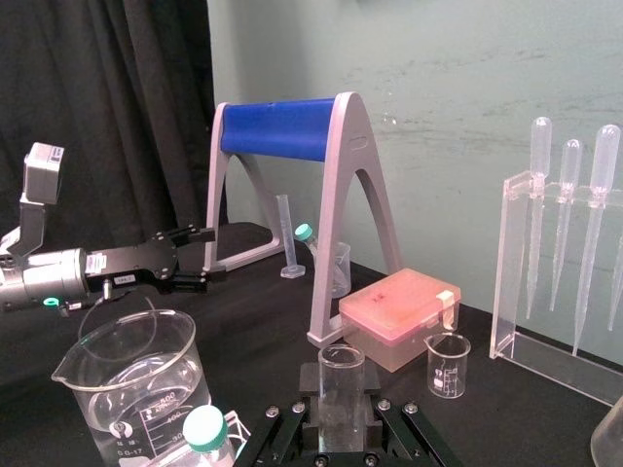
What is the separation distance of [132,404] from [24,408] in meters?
0.25

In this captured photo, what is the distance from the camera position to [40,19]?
0.98 m

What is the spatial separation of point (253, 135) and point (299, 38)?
1.913 ft

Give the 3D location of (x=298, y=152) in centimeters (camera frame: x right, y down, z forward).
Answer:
(-2.0, -10.5, 46.0)

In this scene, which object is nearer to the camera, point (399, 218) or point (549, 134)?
point (549, 134)

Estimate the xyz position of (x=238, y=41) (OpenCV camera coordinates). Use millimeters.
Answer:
(-242, -628, 1205)

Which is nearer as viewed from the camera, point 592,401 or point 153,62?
point 592,401

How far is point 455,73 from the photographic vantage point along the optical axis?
688mm

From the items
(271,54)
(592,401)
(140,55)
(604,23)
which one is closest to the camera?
(592,401)

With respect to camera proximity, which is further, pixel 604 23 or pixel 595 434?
pixel 604 23

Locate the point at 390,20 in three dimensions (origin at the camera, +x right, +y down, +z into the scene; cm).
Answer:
(15.0, -43.5, 75.5)

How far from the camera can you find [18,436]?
0.37 m

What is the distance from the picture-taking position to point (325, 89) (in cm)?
96.4

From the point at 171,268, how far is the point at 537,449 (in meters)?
0.39

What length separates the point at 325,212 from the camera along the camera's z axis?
0.42 m

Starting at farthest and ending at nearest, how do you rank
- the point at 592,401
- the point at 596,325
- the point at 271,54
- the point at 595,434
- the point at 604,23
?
the point at 271,54, the point at 596,325, the point at 604,23, the point at 592,401, the point at 595,434

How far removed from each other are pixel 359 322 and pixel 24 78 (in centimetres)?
112.7

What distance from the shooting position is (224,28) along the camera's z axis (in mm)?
1251

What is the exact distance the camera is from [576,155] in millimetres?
306

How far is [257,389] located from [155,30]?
2.763 ft

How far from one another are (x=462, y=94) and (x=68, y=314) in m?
0.70

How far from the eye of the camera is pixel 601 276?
0.58 m

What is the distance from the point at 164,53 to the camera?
2.909 feet
